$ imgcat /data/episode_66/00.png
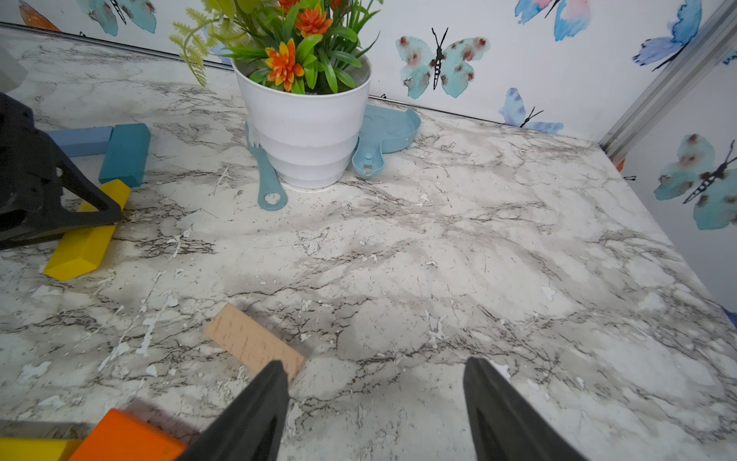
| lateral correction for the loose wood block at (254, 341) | Left. |
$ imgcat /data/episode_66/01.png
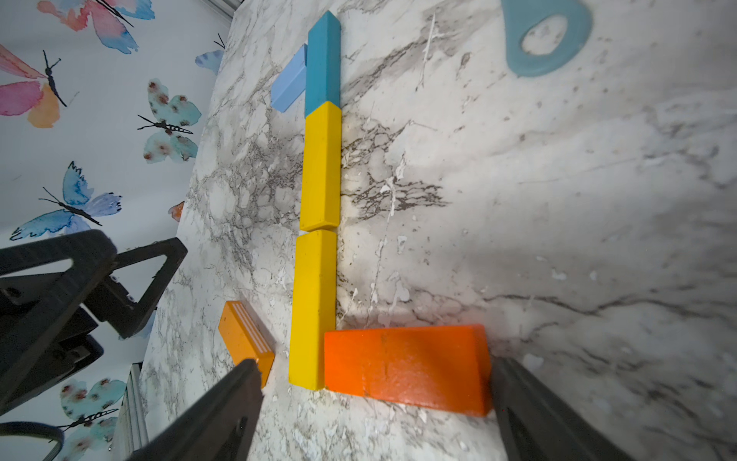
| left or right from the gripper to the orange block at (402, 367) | Right. |
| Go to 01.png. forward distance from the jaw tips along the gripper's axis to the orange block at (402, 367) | 0.6 inches. |
